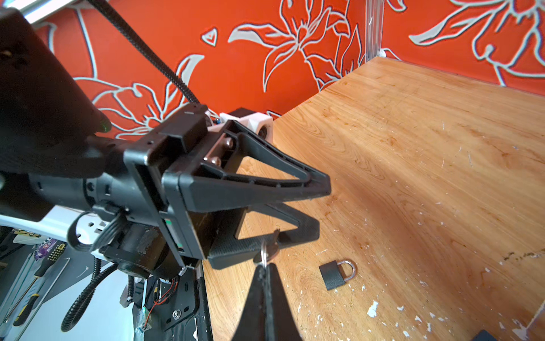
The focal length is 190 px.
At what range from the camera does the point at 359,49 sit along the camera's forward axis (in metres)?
0.658

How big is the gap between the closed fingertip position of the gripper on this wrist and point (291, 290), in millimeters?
252

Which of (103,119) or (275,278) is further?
(103,119)

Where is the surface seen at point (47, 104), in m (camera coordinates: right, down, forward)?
(-0.115, -0.029, 0.100)

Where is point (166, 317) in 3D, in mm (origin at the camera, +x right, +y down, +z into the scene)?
(-175, 252, 336)

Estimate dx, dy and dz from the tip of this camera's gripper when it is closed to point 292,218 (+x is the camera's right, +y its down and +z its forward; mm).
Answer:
(21, -12, 53)

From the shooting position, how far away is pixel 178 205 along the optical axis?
0.097m

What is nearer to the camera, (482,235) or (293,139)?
(482,235)

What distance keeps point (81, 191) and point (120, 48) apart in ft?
1.465

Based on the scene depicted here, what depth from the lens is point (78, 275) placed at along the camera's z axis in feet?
1.582

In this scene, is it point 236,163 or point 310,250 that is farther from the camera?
point 310,250

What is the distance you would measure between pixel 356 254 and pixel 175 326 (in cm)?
32.5

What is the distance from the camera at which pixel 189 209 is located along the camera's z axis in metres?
0.097

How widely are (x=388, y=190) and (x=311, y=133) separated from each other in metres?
0.231

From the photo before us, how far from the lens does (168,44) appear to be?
45.3 cm

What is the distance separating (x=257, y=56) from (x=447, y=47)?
0.484 metres

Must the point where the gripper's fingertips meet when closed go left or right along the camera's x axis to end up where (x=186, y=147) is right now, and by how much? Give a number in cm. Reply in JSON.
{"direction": "left", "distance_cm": 4.3}

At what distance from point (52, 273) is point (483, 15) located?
3.898 feet

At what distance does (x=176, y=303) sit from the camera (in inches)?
13.63

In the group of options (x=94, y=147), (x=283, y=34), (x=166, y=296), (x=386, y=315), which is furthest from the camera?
(x=283, y=34)

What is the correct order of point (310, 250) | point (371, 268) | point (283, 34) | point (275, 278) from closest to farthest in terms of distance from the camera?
point (275, 278) → point (371, 268) → point (310, 250) → point (283, 34)

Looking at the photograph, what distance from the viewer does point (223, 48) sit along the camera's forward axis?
0.500 meters

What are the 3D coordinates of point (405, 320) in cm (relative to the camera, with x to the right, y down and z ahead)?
(17.5, 18.3, 24.0)

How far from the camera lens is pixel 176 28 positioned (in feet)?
1.450

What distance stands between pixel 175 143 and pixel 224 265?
8.3cm

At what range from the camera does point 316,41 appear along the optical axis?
0.586 metres

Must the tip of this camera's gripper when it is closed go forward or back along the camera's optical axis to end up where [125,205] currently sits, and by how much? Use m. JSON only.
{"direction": "forward", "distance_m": 0.027}
